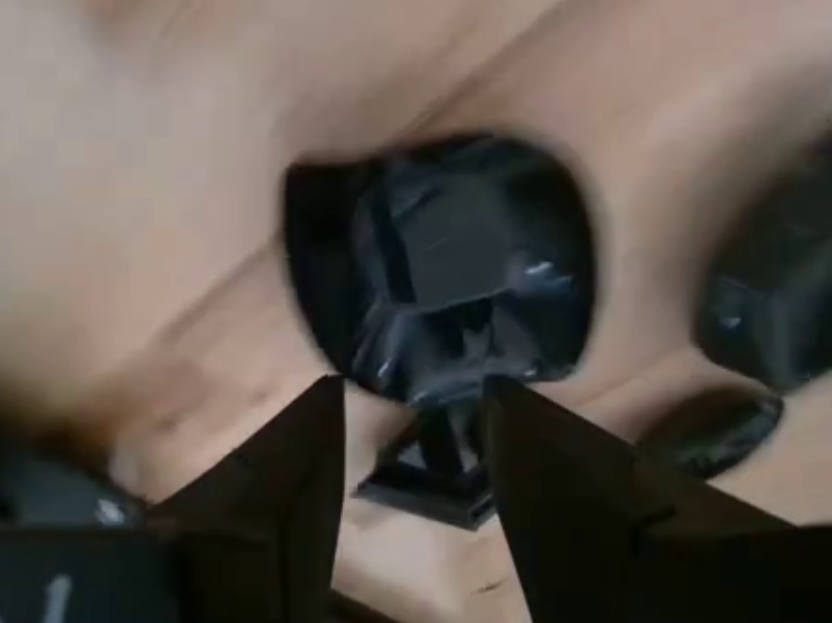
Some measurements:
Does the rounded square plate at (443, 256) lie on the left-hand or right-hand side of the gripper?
Right
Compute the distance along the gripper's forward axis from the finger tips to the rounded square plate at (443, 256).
Roughly 6 centimetres
